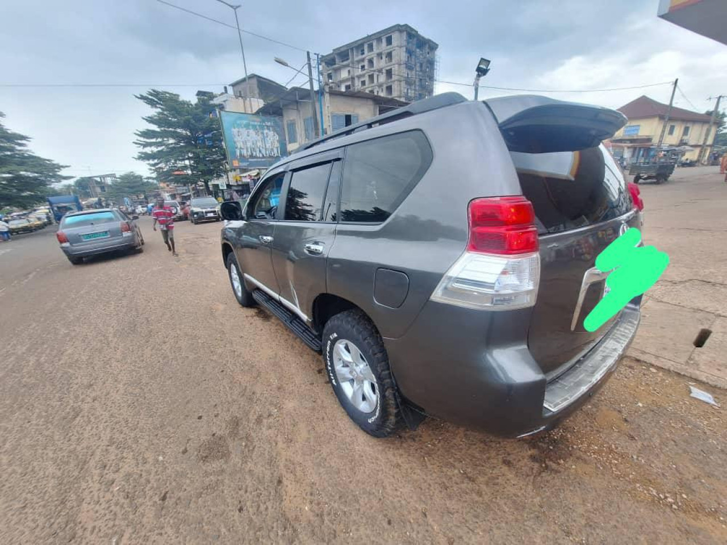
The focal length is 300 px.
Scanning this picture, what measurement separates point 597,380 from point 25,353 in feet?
17.4

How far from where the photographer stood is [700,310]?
3.17 m

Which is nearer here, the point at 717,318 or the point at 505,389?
the point at 505,389

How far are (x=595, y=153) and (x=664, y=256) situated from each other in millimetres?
666

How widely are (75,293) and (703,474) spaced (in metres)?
8.11

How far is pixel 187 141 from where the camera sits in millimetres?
31359

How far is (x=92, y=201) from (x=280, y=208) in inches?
3180

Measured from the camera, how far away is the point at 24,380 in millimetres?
2854

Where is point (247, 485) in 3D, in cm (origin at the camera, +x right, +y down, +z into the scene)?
(-66, 121, 171)

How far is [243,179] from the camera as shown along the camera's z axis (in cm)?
2981

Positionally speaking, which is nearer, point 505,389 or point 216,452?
point 505,389

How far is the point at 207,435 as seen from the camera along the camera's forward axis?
2.07 m

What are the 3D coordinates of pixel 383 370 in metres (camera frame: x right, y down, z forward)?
(0.11, 0.56, 1.69)

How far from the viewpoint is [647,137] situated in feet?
135

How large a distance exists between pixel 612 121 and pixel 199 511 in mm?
2894

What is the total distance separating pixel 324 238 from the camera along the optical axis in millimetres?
2031

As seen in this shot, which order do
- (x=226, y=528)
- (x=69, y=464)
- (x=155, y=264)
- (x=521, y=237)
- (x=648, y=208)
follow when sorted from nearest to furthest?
1. (x=521, y=237)
2. (x=226, y=528)
3. (x=69, y=464)
4. (x=155, y=264)
5. (x=648, y=208)

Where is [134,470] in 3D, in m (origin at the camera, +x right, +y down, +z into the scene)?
(-1.41, 1.21, 1.84)

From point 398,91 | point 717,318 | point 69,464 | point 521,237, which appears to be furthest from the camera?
point 398,91

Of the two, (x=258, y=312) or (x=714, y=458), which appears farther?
(x=258, y=312)

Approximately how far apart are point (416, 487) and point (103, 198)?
314 feet

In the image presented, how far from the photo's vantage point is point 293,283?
8.05ft

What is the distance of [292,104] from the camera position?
2414 cm
